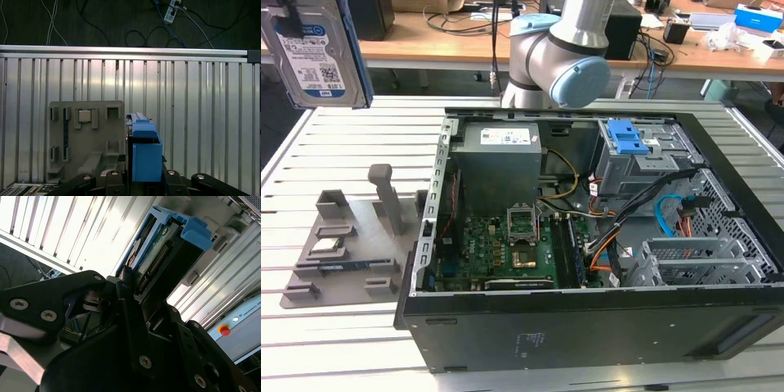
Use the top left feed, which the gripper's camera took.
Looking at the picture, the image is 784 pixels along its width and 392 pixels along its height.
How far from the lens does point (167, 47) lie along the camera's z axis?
1315 millimetres

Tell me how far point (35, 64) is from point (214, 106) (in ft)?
1.74

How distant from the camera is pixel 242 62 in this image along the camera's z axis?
47.0cm

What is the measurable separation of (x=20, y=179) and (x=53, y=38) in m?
1.16

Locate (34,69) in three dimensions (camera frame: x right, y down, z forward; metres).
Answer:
(-0.276, -0.089, 0.464)

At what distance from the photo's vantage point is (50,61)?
462 millimetres

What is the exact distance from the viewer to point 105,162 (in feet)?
1.48

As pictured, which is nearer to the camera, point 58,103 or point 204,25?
point 58,103

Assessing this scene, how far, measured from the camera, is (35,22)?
130.9 centimetres

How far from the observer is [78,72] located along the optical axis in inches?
18.24

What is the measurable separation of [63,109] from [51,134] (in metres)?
0.09

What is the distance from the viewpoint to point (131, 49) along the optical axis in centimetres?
46.5

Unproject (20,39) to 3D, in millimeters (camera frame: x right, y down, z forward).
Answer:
(-889, -493, 1305)

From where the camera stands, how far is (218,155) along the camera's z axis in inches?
18.24

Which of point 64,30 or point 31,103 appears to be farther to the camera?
point 64,30

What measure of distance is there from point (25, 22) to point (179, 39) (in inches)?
50.02

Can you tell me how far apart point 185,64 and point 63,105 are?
0.36 m

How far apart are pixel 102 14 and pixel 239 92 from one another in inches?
47.34

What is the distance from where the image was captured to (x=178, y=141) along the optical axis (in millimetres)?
462

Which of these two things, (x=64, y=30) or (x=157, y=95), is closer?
(x=157, y=95)

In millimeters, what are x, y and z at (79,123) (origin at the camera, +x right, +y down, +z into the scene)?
(-138, 66, 444)
